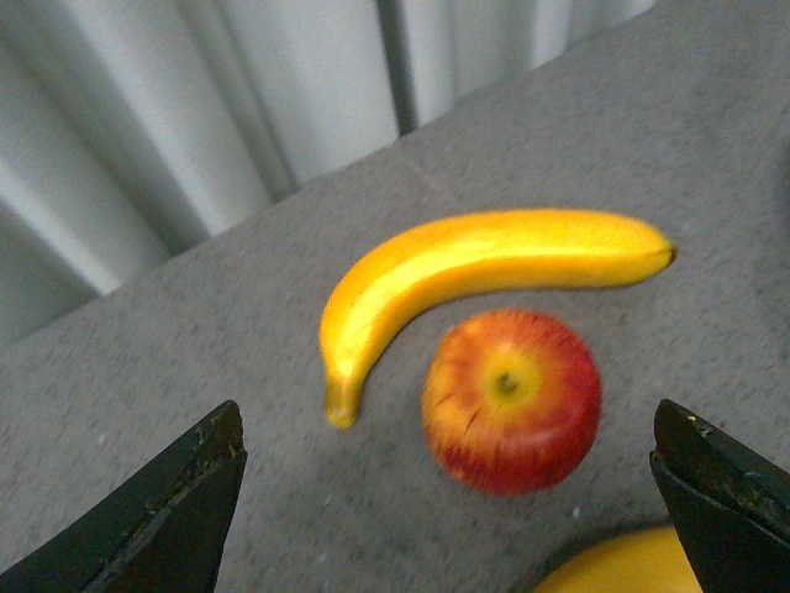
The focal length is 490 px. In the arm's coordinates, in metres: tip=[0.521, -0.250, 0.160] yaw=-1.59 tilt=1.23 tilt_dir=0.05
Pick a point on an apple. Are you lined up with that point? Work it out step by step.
Apple: pixel (511, 394)
Going straight down, the gripper lands at: (463, 560)
Gap right in the picture ≈ 0.022 m
Gap up in the picture ≈ 0.037 m
Picture right, in the arm's axes = (cos(yaw), sin(yaw)) = (cos(-1.59), sin(-1.59)) = (-0.019, -1.000)
Picture up, in the arm's axes = (-sin(yaw), cos(yaw)) = (1.000, -0.019)
Move = gap right · picture right + gap up · picture up = 0.022 · (-0.019, -1.000) + 0.037 · (1.000, -0.019) = (0.037, -0.023) m
Target = tip + move = (0.521, -0.250) + (0.037, -0.023) = (0.558, -0.273) m
Distance to move = √(0.037² + (-0.023)²) = 0.044 m
Lined up (within 0.02 m)? 0.044 ≥ 0.02, so no
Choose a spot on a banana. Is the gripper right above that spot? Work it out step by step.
Banana: pixel (442, 260)
Going straight down, the gripper lands at: (463, 560)
Gap right in the picture ≈ 0.002 m
Gap up in the picture ≈ 0.127 m
Picture right, in the arm's axes = (cos(yaw), sin(yaw)) = (cos(-1.59), sin(-1.59)) = (-0.019, -1.000)
Picture up, in the arm's axes = (-sin(yaw), cos(yaw)) = (1.000, -0.019)
Move = gap right · picture right + gap up · picture up = 0.002 · (-0.019, -1.000) + 0.127 · (1.000, -0.019) = (0.127, -0.004) m
Target = tip + move = (0.521, -0.250) + (0.127, -0.004) = (0.648, -0.254) m
Distance to move = √(0.127² + (-0.004)²) = 0.127 m
Lined up (within 0.02 m)? 0.127 ≥ 0.02, so no
